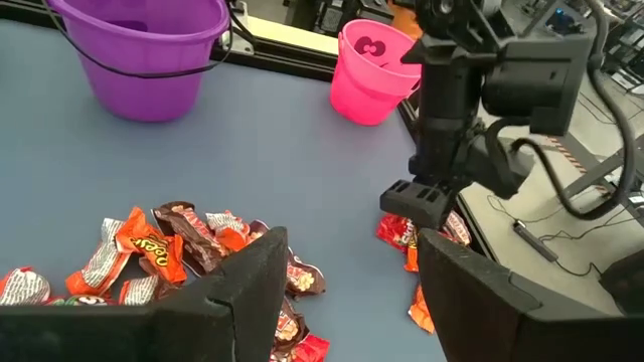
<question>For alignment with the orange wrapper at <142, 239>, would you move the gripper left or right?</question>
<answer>Left.</answer>
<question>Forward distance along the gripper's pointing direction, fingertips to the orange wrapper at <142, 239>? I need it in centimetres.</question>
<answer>About 13.8 cm.</answer>
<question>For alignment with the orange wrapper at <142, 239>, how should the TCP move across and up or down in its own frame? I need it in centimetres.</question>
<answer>Left 16.2 cm, then down 8.2 cm.</answer>
